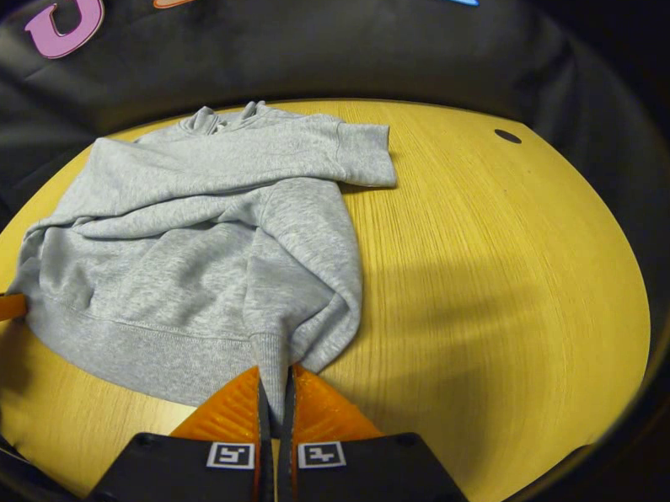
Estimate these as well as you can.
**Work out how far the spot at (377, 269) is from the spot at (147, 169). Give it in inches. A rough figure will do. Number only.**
10

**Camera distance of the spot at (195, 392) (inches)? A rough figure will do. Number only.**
5

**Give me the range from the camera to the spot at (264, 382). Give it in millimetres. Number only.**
110

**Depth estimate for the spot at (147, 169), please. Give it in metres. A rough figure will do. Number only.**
0.22

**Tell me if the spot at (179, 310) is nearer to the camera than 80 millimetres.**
no

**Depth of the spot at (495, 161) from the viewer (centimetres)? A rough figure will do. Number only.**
32

